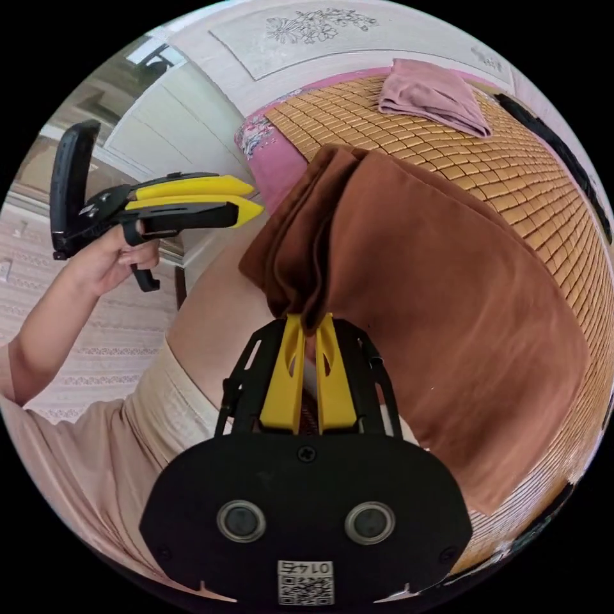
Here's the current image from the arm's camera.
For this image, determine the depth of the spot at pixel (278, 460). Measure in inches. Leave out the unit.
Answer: 1.6
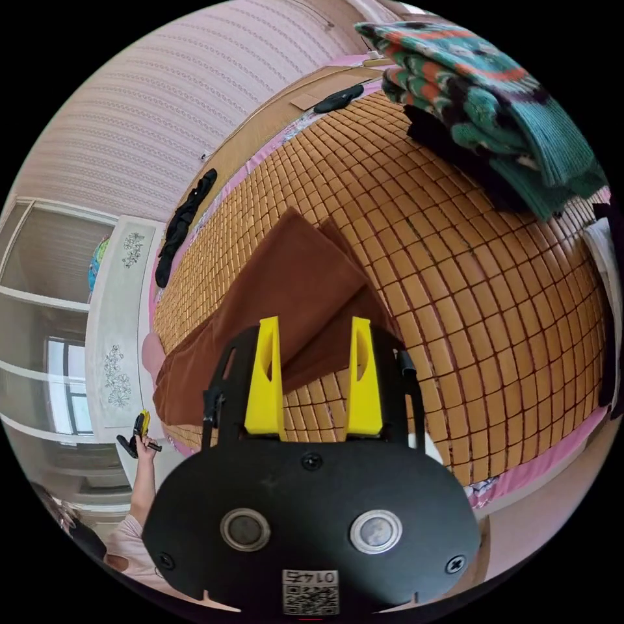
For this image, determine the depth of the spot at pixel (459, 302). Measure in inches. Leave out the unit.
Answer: 6.0
